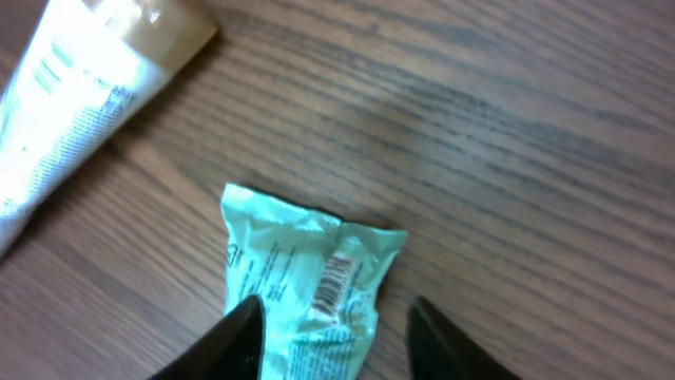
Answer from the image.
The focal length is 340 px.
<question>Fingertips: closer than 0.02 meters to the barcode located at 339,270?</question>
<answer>nope</answer>
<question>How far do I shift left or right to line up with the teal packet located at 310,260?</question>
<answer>That's 1.0 centimeters to the left.</answer>
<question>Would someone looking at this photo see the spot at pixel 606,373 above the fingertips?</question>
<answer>Nope.</answer>
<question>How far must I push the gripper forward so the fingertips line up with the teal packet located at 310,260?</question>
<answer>The teal packet located at 310,260 is 4.5 centimeters ahead.</answer>
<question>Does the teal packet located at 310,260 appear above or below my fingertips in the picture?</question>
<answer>The teal packet located at 310,260 appears above the fingertips in the picture.</answer>
